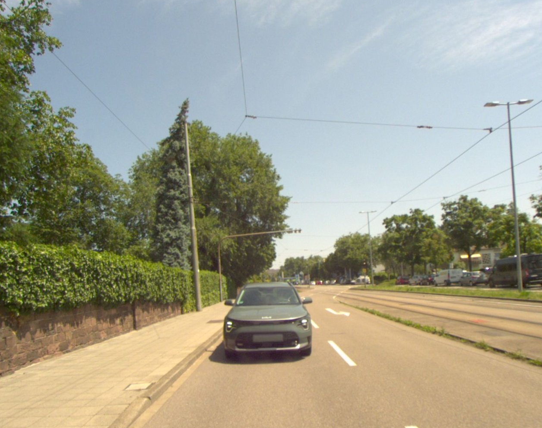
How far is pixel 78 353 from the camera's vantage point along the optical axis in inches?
364

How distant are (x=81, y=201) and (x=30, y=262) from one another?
926 inches

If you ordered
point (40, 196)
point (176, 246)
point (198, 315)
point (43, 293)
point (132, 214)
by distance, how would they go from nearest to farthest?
1. point (43, 293)
2. point (40, 196)
3. point (198, 315)
4. point (176, 246)
5. point (132, 214)

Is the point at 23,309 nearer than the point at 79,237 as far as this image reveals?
Yes

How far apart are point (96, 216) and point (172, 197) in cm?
743

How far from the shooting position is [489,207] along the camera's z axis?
42.1 meters

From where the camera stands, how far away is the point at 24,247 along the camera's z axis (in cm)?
738

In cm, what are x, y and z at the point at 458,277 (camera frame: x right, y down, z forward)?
(2097, 717, 4294)

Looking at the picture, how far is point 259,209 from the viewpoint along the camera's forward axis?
38.9m

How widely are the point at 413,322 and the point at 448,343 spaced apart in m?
3.26

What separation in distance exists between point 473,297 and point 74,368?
772 inches

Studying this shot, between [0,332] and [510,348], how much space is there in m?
9.63

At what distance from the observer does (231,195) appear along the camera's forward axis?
3690cm

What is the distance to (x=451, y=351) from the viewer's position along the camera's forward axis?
25.6 feet

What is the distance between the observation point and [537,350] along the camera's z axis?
7.16 m

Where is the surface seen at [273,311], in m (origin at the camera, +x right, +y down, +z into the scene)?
(0.05, 2.09, 8.12)

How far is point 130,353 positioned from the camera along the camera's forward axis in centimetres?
922

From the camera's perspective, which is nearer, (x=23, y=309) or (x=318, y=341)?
(x=23, y=309)

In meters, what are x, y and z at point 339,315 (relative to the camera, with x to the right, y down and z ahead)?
(2.98, 4.41, 16.43)

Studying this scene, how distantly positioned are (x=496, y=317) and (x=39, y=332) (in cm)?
1288

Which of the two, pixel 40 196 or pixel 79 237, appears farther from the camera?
pixel 79 237

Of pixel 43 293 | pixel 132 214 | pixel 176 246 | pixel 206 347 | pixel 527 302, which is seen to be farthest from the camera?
pixel 132 214

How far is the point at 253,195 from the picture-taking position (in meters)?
37.5
